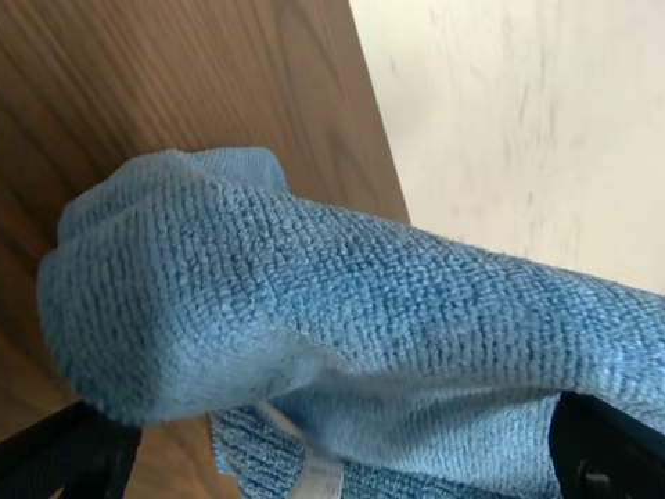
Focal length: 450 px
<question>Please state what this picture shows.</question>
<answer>The picture shows a close view of a blue, ribbed fabric item lying across a brown wood-grain surface, with dark gripper fingers at the lower edges.</answer>
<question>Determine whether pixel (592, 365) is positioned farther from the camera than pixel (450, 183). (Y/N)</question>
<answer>N</answer>
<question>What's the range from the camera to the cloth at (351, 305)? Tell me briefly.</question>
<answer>Depth: 8.2 cm.</answer>
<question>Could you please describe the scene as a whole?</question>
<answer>A folded piece of blue textured fabric extends from the left side of the view to the right edge, with a pale tag visible near the bottom. Beneath and behind it are a brown wood-grain surface and a pale, off-white surface with faint streaks. Black gripper parts appear at the lower left and lower right.</answer>
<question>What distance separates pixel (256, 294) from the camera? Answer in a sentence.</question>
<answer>It's about 8.0 cm away.</answer>
